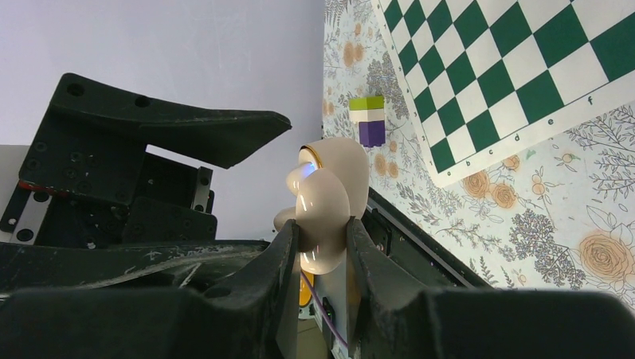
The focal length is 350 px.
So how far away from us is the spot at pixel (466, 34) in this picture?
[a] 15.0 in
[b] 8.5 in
[a]
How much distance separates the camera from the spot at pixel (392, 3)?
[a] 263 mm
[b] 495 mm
[b]
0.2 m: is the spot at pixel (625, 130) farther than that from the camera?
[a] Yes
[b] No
[a]
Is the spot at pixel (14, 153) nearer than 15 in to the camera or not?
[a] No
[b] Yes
[b]
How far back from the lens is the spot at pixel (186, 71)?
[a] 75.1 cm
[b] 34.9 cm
[a]
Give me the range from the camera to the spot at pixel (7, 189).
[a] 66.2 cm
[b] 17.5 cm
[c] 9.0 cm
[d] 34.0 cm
[b]
